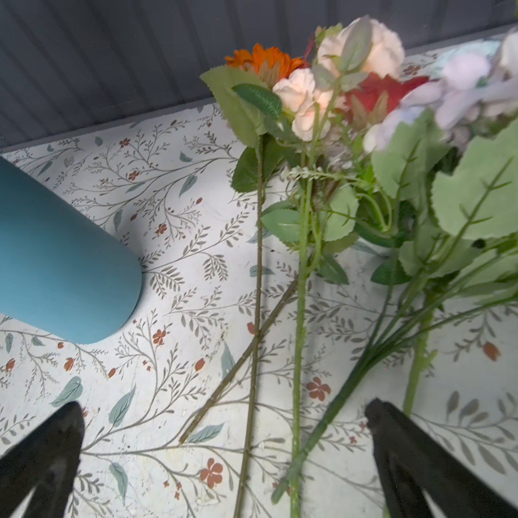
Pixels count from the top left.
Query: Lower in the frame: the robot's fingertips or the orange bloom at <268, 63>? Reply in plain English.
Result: In the frame, the robot's fingertips appear lower than the orange bloom at <268, 63>.
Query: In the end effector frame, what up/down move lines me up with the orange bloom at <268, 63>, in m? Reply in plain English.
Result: In the wrist camera image, the vertical offset of the orange bloom at <268, 63> from the gripper's pointing line is 0.114 m up.
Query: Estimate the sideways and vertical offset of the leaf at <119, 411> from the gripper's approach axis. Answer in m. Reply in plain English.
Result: Aligning the claw with the leaf at <119, 411> in the tool frame takes 0.088 m left and 0.130 m down.
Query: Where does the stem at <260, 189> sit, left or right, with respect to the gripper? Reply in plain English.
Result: Relative to my fingers, the stem at <260, 189> is on my right.
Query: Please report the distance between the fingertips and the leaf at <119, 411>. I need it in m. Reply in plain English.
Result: The leaf at <119, 411> is located 0.186 m from the end effector's fingertips.
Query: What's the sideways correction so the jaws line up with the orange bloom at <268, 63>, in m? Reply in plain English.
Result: For the fingers to line up with the orange bloom at <268, 63>, the hand should shift 0.043 m right.
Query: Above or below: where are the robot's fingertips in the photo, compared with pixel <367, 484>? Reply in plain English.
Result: In the photo, the robot's fingertips are above pixel <367, 484>.
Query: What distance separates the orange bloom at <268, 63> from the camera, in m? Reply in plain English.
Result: The camera sees the orange bloom at <268, 63> at a depth of 0.286 m.
